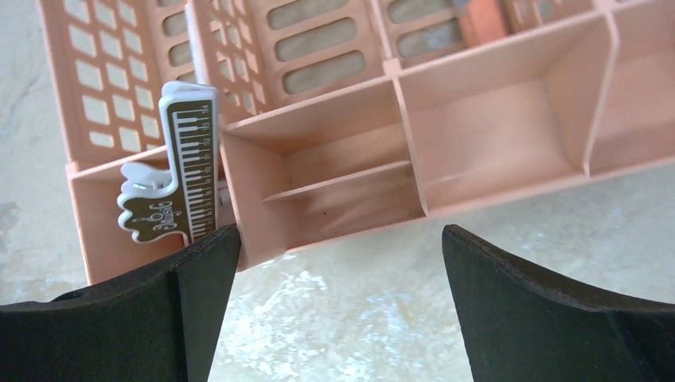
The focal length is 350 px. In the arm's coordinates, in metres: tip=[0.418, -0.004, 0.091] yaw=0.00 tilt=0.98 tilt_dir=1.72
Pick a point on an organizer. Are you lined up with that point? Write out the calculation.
Organizer: at (479, 103)
Where the gripper would land if lowered straight down: (366, 227)
Offset right in the image: about 0.071 m
Offset up in the image: about 0.077 m
Image right, in the arm's axes = (cos(yaw), sin(yaw)) = (cos(0.00), sin(0.00)) = (1.000, 0.000)
Image up, in the arm's axes = (-sin(yaw), cos(yaw)) = (0.000, 1.000)
Move = offset right * image right + offset up * image up = 0.071 * (1.000, 0.000) + 0.077 * (0.000, 1.000) = (0.071, 0.077) m
Target = tip + move = (0.418, -0.004) + (0.071, 0.077) = (0.489, 0.073) m
Length of the move = sqrt(0.071^2 + 0.077^2) = 0.105 m
Lined up (within 0.02 m)? 0.105 >= 0.02, so no
